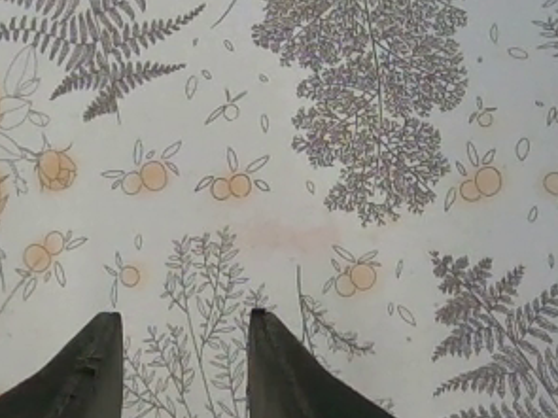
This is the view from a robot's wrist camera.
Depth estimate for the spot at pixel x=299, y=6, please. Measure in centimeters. Roughly 31.6 centimeters from the viewpoint.
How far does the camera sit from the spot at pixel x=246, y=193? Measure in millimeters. It's 302 millimeters away.
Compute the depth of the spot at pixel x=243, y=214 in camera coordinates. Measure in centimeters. Its depth is about 30.1 centimeters.
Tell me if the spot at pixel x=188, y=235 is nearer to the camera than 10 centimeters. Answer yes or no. No.
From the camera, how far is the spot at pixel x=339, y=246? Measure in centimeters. The spot at pixel x=339, y=246 sits about 29.5 centimeters away.
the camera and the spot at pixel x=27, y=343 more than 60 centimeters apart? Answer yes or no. No.
